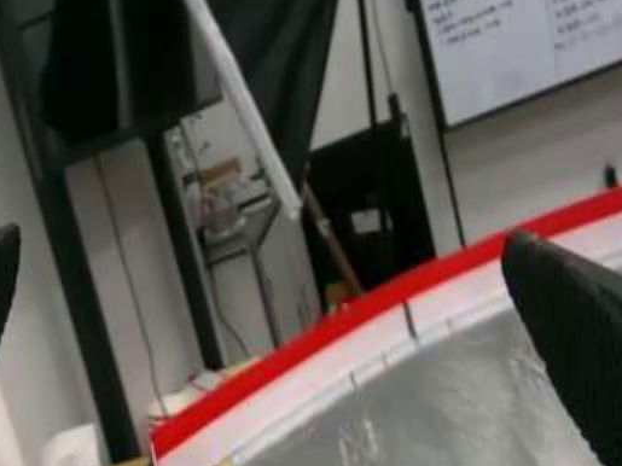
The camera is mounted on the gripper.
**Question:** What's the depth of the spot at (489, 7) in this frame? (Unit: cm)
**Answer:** 234.2 cm

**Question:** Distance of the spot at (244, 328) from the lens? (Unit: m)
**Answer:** 1.761 m

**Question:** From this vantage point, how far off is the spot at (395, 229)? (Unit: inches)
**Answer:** 108.0 in

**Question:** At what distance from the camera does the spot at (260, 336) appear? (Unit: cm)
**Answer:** 183.4 cm

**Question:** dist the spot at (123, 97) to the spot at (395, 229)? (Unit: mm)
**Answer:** 1871 mm

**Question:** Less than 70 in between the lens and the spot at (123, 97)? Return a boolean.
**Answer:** True

